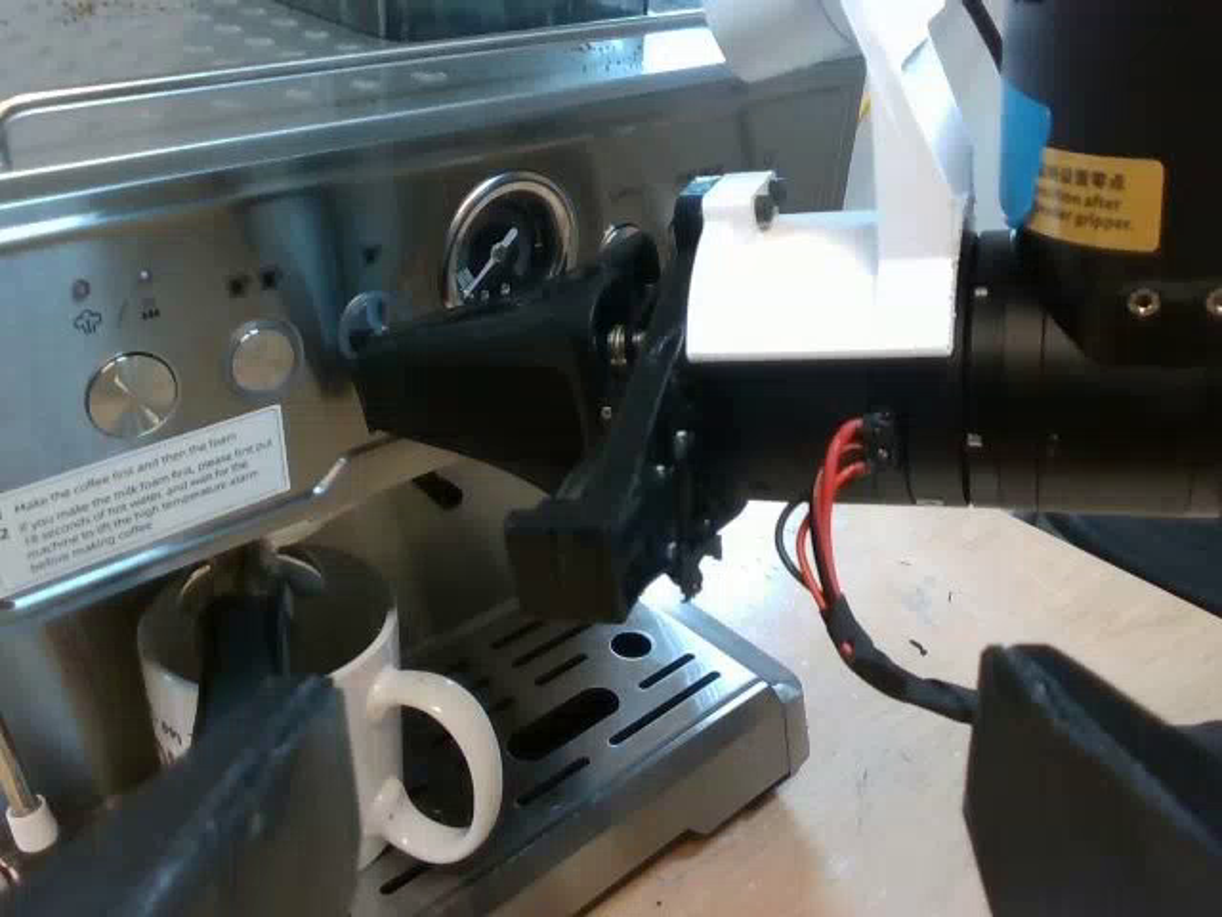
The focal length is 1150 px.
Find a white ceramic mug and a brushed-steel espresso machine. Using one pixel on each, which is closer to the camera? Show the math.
White ceramic mug: pixel (346, 629), depth ≈ 37.8 cm
Brushed-steel espresso machine: pixel (243, 186), depth ≈ 24.5 cm
Depths: 24.5 < 37.8
Answer: brushed-steel espresso machine
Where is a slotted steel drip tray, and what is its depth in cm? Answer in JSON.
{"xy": [642, 726], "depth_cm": 47.8}
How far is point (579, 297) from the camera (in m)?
0.248
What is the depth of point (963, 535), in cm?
72.4
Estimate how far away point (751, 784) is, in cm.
50.1
